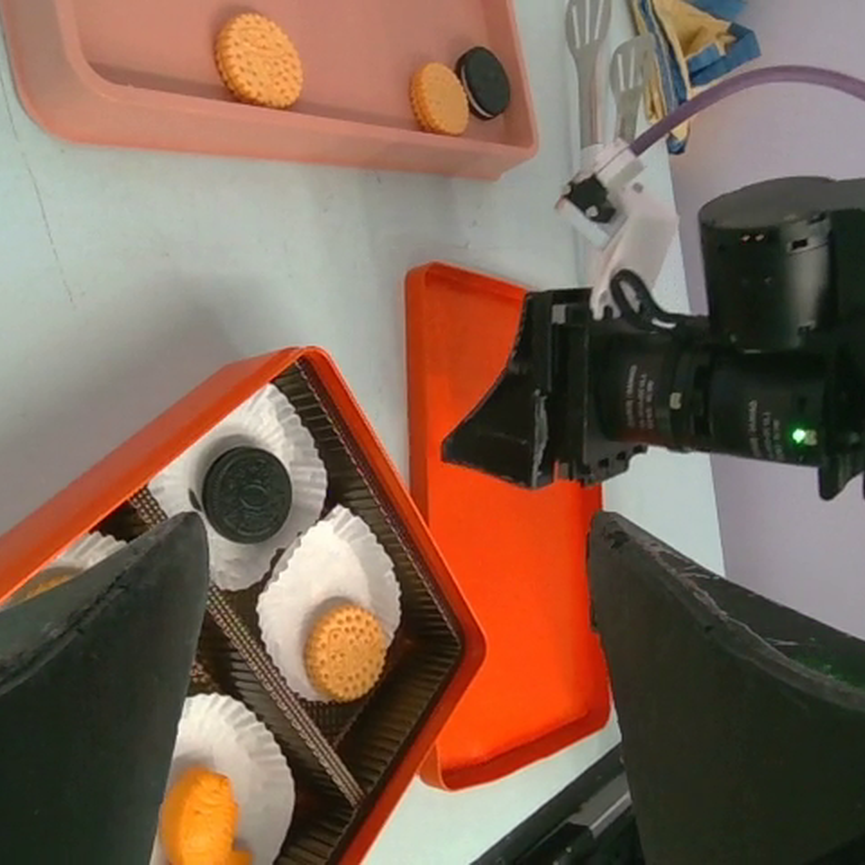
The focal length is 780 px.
1. Poking the black cookie at pixel (249,491) so it moves toward the image's vertical centre line: right or left side?
left
2. From the middle of the image, which direction, right or left, should a sideways sweep go so that it meets the black cookie at pixel (249,491) on its way to the border?
left
